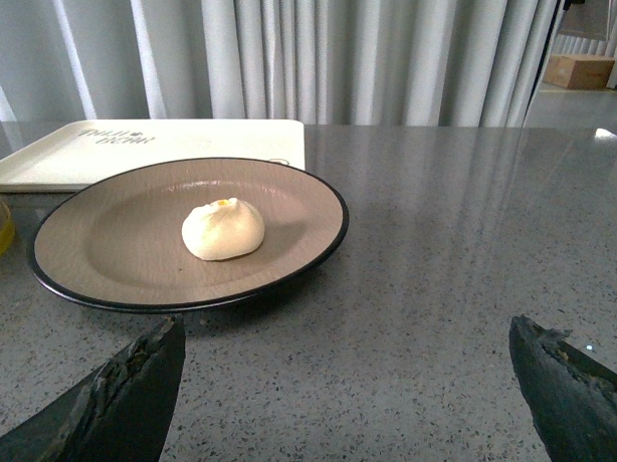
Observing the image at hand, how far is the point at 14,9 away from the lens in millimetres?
657

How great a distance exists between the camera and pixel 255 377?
0.226 metres

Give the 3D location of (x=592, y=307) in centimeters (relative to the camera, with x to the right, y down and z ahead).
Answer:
(20.5, 5.6, 28.6)

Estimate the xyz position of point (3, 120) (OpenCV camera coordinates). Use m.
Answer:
(-0.554, -0.202, 0.720)

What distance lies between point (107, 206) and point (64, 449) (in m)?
0.302

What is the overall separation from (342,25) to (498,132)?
1.069 feet

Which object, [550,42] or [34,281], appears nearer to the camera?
[34,281]

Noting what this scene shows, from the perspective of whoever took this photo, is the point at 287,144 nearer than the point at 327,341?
No

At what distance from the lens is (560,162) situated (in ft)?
1.870

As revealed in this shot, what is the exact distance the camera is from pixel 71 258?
0.258m

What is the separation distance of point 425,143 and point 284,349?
49.1 cm

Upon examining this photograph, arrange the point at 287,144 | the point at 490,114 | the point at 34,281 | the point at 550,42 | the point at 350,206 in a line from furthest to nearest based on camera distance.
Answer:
the point at 490,114
the point at 550,42
the point at 287,144
the point at 350,206
the point at 34,281

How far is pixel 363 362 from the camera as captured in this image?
237 mm

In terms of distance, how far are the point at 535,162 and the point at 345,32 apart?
0.362 m

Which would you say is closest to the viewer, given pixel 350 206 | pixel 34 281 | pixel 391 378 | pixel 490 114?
pixel 391 378

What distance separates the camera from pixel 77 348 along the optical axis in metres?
0.243

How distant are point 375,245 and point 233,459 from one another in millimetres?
218

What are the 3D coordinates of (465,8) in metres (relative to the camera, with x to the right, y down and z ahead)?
(0.253, -0.357, 0.644)

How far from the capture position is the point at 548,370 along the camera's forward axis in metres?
0.084

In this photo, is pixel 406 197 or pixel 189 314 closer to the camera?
pixel 189 314

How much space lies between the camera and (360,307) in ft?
0.920

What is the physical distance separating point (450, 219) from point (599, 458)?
348 mm

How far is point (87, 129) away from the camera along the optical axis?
25.85 inches
